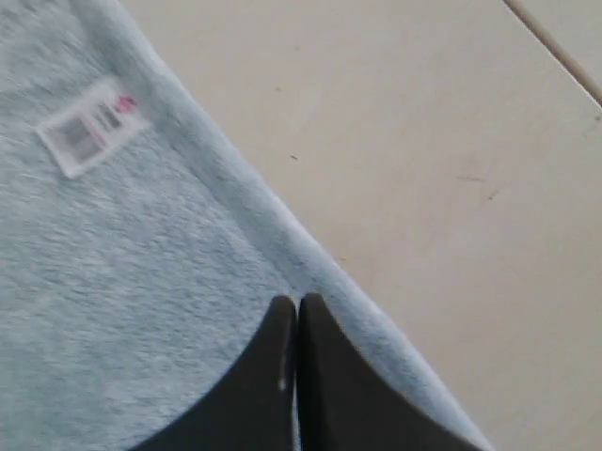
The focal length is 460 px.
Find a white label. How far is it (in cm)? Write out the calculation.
Position in the image: (92, 126)
Edges: (53, 157), (131, 98)
Apparent size = sqrt((131 - 53)^2 + (157 - 98)^2) = 98 px
Physical size: about 5.2 cm
Distance from the camera = focal length * physical size / apparent size = 460 * 5.2 / 98 = 24.4 cm
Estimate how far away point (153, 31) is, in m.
0.251
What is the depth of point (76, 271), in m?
0.239
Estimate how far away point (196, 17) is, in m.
0.250
